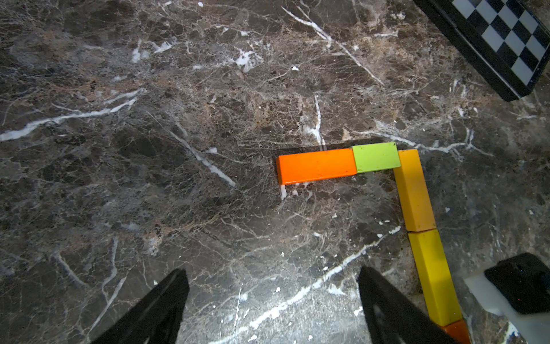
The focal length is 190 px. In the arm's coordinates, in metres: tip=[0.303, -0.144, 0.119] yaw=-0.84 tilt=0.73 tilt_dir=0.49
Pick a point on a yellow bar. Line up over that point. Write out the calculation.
Yellow bar: pixel (434, 274)
Where the gripper would land: (248, 245)
Gap right in the image ≈ 0.206 m
Gap up in the image ≈ -0.033 m
Image right, in the arm's axes = (cos(yaw), sin(yaw)) = (cos(-0.84), sin(-0.84)) = (0.667, -0.745)
Image up, in the arm's axes = (-sin(yaw), cos(yaw)) = (0.745, 0.667)
Move = gap right × image right + gap up × image up = 0.206 × (0.667, -0.745) + (-0.033) × (0.745, 0.667) = (0.113, -0.175) m
New position = tip + move = (0.303, -0.144) + (0.113, -0.175) = (0.416, -0.319) m
Length of the move = √(0.113² + (-0.175)²) = 0.208 m
Lined up before the move (within 0.02 m)? 0.208 ≥ 0.02, so no
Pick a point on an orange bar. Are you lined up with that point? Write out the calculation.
Orange bar: pixel (312, 166)
Where the gripper would land: (248, 245)
Gap right in the image ≈ 0.065 m
Gap up in the image ≈ 0.076 m
Image right, in the arm's axes = (cos(yaw), sin(yaw)) = (cos(-0.84), sin(-0.84)) = (0.667, -0.745)
Image up, in the arm's axes = (-sin(yaw), cos(yaw)) = (0.745, 0.667)
Move = gap right × image right + gap up × image up = 0.065 × (0.667, -0.745) + 0.076 × (0.745, 0.667) = (0.100, 0.002) m
New position = tip + move = (0.303, -0.144) + (0.100, 0.002) = (0.403, -0.142) m
Length of the move = √(0.100² + 0.002²) = 0.100 m
Lined up (within 0.02 m)? 0.100 ≥ 0.02, so no
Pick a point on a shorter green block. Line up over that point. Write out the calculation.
Shorter green block: pixel (377, 156)
Where the gripper would land: (248, 245)
Gap right in the image ≈ 0.147 m
Gap up in the image ≈ 0.090 m
Image right, in the arm's axes = (cos(yaw), sin(yaw)) = (cos(-0.84), sin(-0.84)) = (0.667, -0.745)
Image up, in the arm's axes = (-sin(yaw), cos(yaw)) = (0.745, 0.667)
Move = gap right × image right + gap up × image up = 0.147 × (0.667, -0.745) + 0.090 × (0.745, 0.667) = (0.165, -0.049) m
New position = tip + move = (0.303, -0.144) + (0.165, -0.049) = (0.468, -0.193) m
Length of the move = √(0.165² + (-0.049)²) = 0.172 m
Lined up before the move (within 0.02 m)? 0.172 ≥ 0.02, so no
